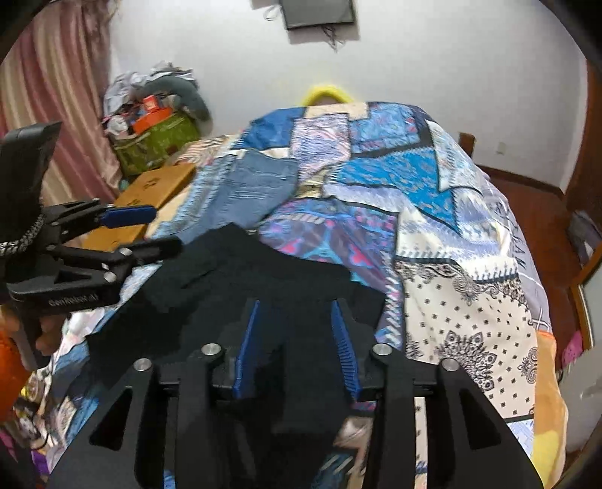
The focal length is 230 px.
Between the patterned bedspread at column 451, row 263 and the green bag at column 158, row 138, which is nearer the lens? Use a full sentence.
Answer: Of the two, the green bag at column 158, row 138 and the patterned bedspread at column 451, row 263, the one nearest the camera is the patterned bedspread.
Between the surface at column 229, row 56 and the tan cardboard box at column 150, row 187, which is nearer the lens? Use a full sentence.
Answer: Of the two, the tan cardboard box at column 150, row 187 and the surface at column 229, row 56, the one nearest the camera is the tan cardboard box at column 150, row 187.
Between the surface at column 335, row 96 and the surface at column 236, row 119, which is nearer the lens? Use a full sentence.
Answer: Of the two, the surface at column 236, row 119 and the surface at column 335, row 96, the one nearest the camera is the surface at column 335, row 96.
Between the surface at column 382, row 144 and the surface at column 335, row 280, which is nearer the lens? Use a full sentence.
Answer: Of the two, the surface at column 335, row 280 and the surface at column 382, row 144, the one nearest the camera is the surface at column 335, row 280.
